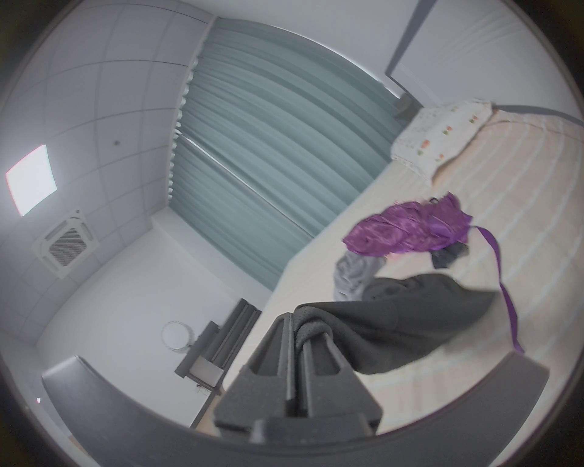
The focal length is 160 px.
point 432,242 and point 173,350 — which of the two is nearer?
point 432,242

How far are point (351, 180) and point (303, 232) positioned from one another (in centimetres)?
86.9

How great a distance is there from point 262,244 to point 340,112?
1.960 meters

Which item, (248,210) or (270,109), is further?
(248,210)

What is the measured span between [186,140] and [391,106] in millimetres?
2530

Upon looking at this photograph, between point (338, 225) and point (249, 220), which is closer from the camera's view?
point (338, 225)

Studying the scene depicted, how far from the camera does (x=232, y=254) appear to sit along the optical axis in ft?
9.279

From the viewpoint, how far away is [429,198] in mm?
438

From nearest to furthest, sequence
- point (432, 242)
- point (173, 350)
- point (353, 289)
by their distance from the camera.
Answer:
point (432, 242)
point (353, 289)
point (173, 350)

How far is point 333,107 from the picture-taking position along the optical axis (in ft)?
3.777

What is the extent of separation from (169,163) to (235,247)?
188.5 centimetres

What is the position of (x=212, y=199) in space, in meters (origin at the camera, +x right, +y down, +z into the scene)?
(-1.209, -0.526, 2.237)

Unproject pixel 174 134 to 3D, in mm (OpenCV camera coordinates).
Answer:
(-1776, -1505, 1792)

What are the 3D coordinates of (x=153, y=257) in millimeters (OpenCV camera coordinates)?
(-2626, 451, 2391)

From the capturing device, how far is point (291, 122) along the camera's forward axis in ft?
4.396

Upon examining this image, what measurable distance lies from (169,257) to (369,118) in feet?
12.132

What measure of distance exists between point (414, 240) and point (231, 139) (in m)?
1.979

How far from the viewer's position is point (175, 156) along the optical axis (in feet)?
6.658

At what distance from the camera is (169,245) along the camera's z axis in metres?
2.654

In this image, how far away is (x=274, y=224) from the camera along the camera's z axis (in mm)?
2096

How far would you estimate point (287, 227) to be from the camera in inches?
80.75

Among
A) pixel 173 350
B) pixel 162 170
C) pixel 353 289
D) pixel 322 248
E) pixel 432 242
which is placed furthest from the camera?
pixel 162 170

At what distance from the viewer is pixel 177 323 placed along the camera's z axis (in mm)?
2053
